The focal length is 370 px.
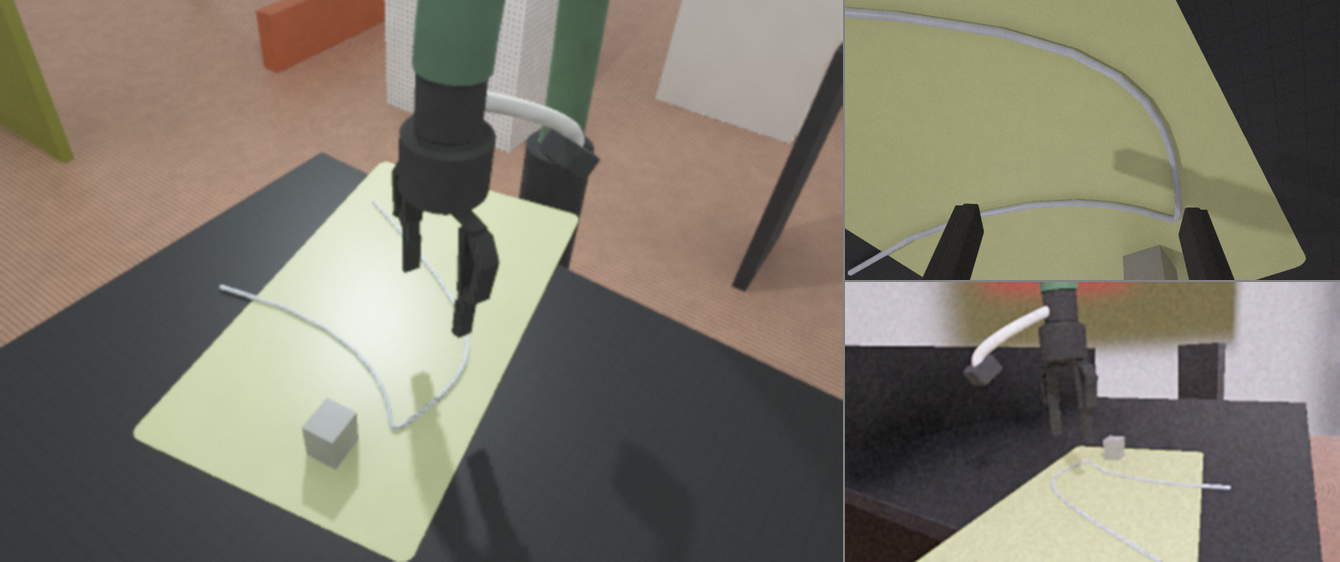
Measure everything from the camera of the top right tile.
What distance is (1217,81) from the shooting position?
194mm

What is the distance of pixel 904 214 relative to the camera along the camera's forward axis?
260 mm

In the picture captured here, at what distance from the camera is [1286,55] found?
0.185 meters

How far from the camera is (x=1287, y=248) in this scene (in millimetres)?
276

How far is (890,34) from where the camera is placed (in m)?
0.182

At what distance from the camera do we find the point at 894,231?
0.271 metres

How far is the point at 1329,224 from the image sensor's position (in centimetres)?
26.0

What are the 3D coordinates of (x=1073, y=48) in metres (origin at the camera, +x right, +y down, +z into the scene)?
(-0.009, -0.045, 0.184)

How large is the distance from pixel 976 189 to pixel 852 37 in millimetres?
110

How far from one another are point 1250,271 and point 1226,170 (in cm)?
11.4

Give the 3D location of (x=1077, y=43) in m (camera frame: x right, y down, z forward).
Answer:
(-0.008, -0.047, 0.183)

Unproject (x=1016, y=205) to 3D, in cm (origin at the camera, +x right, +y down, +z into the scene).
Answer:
(-5.0, 4.4, 24.9)

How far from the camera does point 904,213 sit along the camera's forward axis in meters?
0.259

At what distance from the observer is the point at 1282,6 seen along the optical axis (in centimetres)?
17.0

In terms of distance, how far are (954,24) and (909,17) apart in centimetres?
2.0
